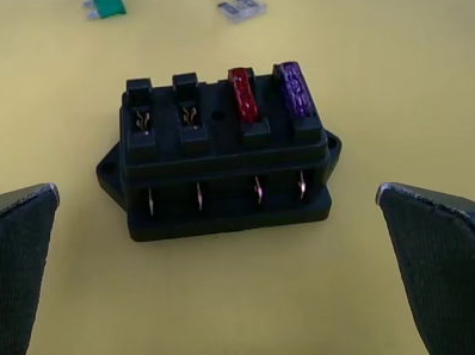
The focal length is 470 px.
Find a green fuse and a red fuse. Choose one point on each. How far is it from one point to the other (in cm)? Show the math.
Green fuse: at (106, 5), depth ≈ 22.0 cm
Red fuse: at (239, 74), depth ≈ 14.1 cm
Offset across the image ≈ 6.9 cm
Depth offset = 22.0 - 14.1 = 7.9 cm
Distance = √(offset across the image² + depth offset²) = √(6.9² + 7.9²) = 10.5 cm
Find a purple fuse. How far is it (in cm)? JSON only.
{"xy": [295, 91], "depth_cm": 13.5}
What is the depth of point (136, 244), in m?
0.15
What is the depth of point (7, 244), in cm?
7.5
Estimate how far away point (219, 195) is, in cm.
14.3
